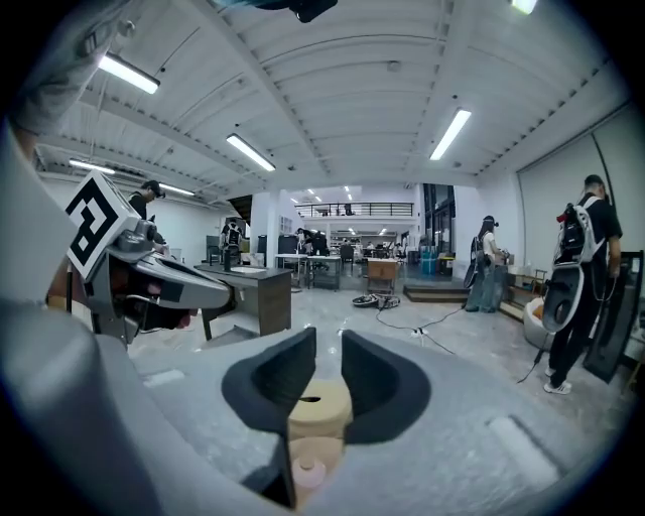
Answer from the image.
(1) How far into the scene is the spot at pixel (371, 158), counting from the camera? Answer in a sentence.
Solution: The distance from the camera to the spot at pixel (371, 158) is 115.5 inches.
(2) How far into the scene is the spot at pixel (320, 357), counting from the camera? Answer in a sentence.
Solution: The distance from the camera to the spot at pixel (320, 357) is 48.6 inches.
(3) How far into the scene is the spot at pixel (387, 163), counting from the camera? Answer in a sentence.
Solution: The distance from the camera to the spot at pixel (387, 163) is 120.0 inches.
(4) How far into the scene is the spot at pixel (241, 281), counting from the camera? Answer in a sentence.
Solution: The distance from the camera to the spot at pixel (241, 281) is 41.5 inches.
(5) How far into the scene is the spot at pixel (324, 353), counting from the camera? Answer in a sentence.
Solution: The distance from the camera to the spot at pixel (324, 353) is 51.1 inches.
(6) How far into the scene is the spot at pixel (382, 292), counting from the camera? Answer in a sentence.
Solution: The distance from the camera to the spot at pixel (382, 292) is 130.1 inches.
